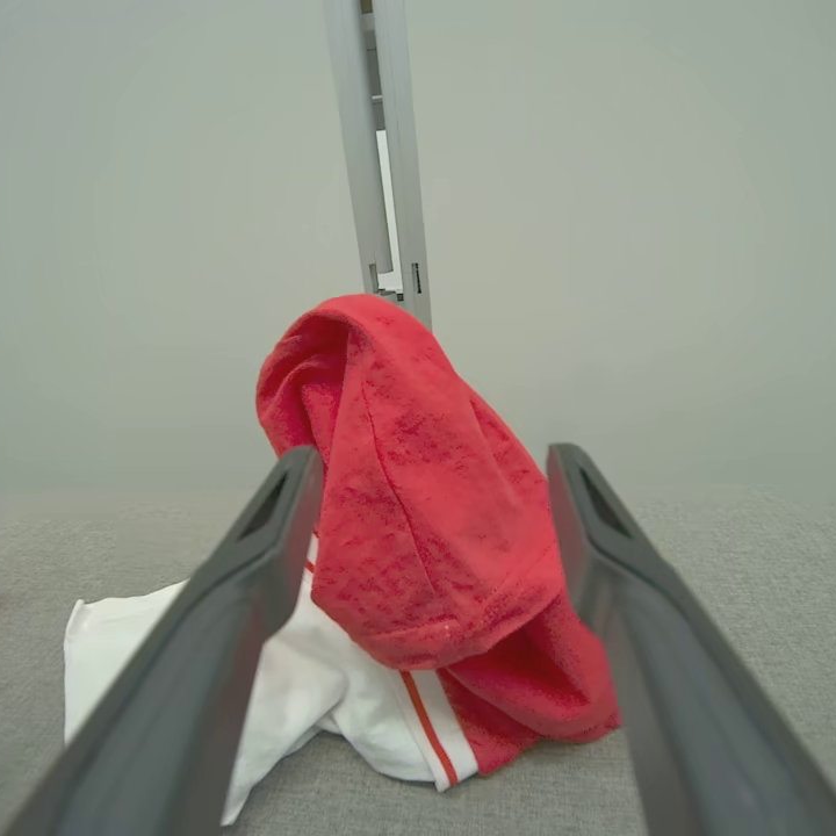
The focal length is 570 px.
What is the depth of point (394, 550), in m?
0.202
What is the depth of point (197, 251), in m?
0.717
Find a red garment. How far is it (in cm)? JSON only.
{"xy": [441, 590], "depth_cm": 19.8}
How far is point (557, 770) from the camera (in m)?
0.226
